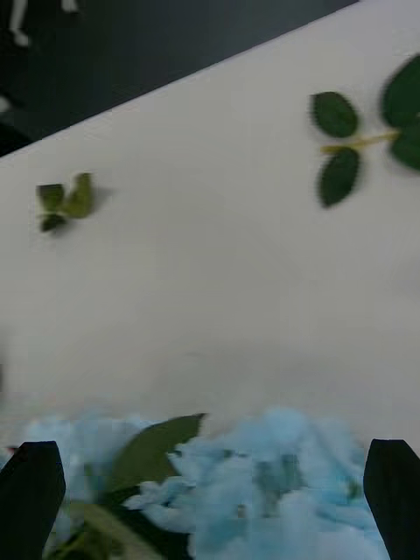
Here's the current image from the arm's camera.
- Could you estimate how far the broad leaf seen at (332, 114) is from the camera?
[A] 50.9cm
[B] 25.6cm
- B
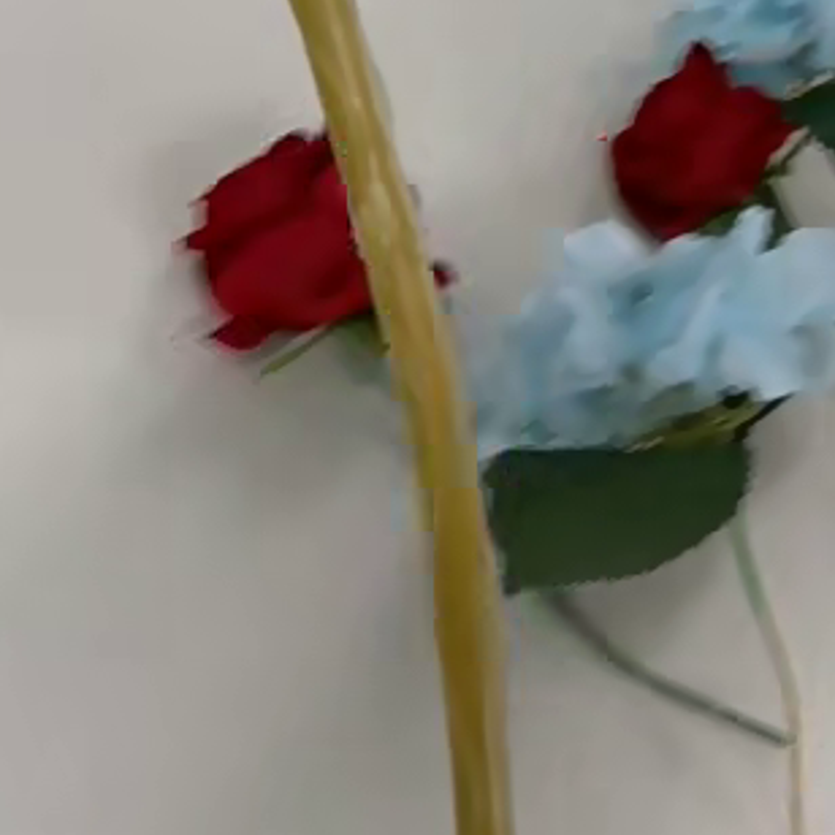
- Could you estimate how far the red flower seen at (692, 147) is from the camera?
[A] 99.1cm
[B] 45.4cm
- B
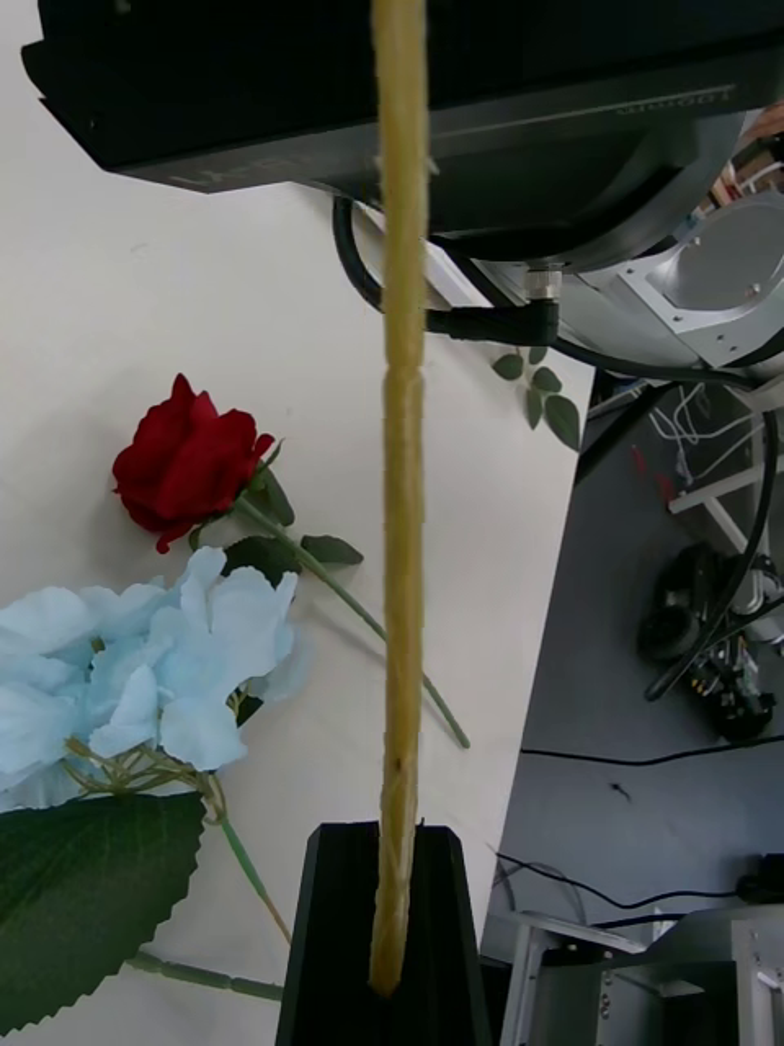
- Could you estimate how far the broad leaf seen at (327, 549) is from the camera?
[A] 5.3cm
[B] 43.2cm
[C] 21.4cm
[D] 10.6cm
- B
